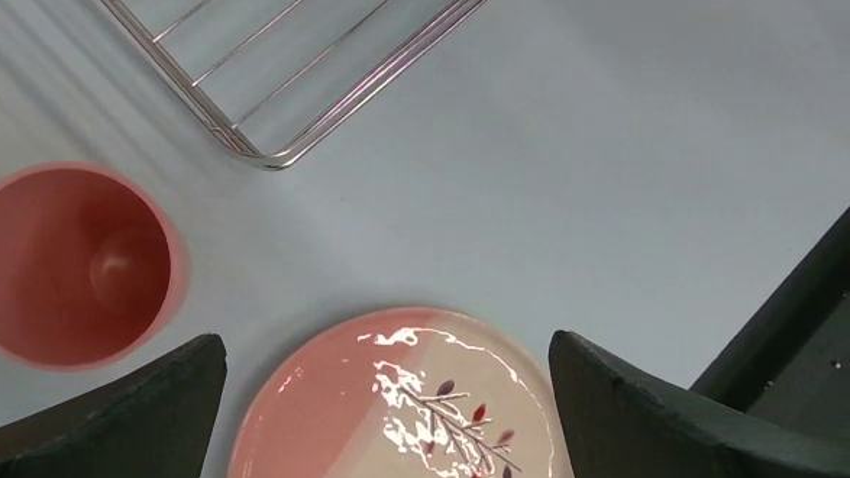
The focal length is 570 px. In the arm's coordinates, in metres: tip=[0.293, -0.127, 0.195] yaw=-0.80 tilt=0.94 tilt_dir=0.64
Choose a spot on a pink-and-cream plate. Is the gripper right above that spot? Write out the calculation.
Pink-and-cream plate: at (401, 465)
Where the gripper would land: (336, 326)
Offset right in the image ~ 0.038 m
Offset up in the image ~ -0.081 m
Image right, in the arm's axes = (cos(yaw), sin(yaw)) = (cos(-0.80), sin(-0.80)) = (0.697, -0.717)
Image up, in the arm's axes = (-sin(yaw), cos(yaw)) = (0.717, 0.697)
Move = offset right * image right + offset up * image up = 0.038 * (0.697, -0.717) + (-0.081) * (0.717, 0.697) = (-0.032, -0.084) m
Target = tip + move = (0.293, -0.127) + (-0.032, -0.084) = (0.261, -0.211) m
Length of the move = sqrt((-0.032)**2 + (-0.084)**2) = 0.090 m
Lined up (within 0.02 m)? 0.090 >= 0.02, so no
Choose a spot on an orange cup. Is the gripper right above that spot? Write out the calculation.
Orange cup: at (68, 265)
Where the gripper would land: (336, 326)
Offset right in the image ~ -0.136 m
Offset up in the image ~ 0.033 m
Image right, in the arm's axes = (cos(yaw), sin(yaw)) = (cos(-0.80), sin(-0.80)) = (0.697, -0.717)
Image up, in the arm's axes = (-sin(yaw), cos(yaw)) = (0.717, 0.697)
Move = offset right * image right + offset up * image up = -0.136 * (0.697, -0.717) + 0.033 * (0.717, 0.697) = (-0.071, 0.121) m
Target = tip + move = (0.293, -0.127) + (-0.071, 0.121) = (0.222, -0.006) m
Length of the move = sqrt((-0.071)**2 + 0.121**2) = 0.140 m
Lined up (within 0.02 m)? 0.140 >= 0.02, so no
